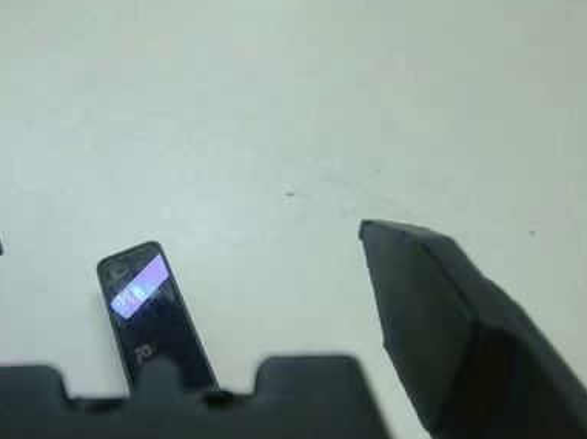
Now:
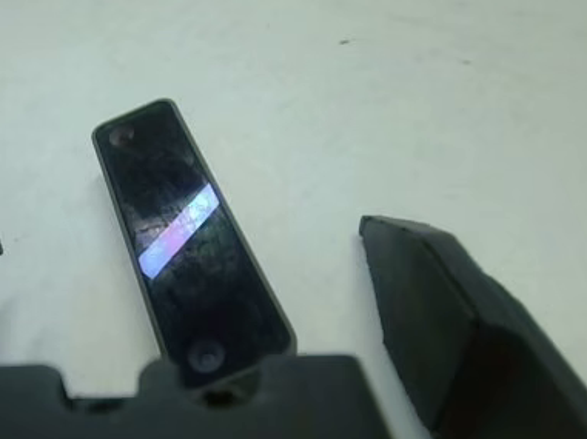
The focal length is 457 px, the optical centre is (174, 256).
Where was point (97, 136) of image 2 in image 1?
[100, 267]
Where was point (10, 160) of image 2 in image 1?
[24, 272]
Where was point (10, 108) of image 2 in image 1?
[23, 222]
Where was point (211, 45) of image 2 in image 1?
[190, 182]
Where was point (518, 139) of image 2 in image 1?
hidden
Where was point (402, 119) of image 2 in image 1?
[332, 264]
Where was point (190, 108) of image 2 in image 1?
[172, 238]
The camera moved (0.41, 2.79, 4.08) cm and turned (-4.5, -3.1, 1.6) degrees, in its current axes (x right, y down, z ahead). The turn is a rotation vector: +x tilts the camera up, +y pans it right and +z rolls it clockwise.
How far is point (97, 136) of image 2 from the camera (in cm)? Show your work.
Same point in image 1: (100, 267)
Lens distortion: small
Without the rotation = (100, 267) rotated by (4.5, 3.1, -1.6) degrees = (125, 233)
Disparity in y = 233 - 136 = 97 px
Pixels from centre = 233 - 256 = -23 px
Depth = (focal length * move down - pixels from centre * move ahead) / disparity = (457 * 2.79 - (-23) * 4.08) / 97 = (1275.03 - (-93.84)) / 97 = 1368.87 / 97 = 14.1 cm
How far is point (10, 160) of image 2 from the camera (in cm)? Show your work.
Same point in image 1: (24, 272)
Lens distortion: small
Without the rotation = (24, 272) rotated by (4.5, 3.1, -1.6) degrees = (51, 240)
Disparity in y = 240 - 160 = 80 px
Pixels from centre = 240 - 256 = -16 px
Depth = (focal length * move down - pixels from centre * move ahead) / disparity = (457 * 2.79 - (-16) * 4.08) / 80 = (1275.03 - (-65.28)) / 80 = 1340.31 / 80 = 16.8 cm
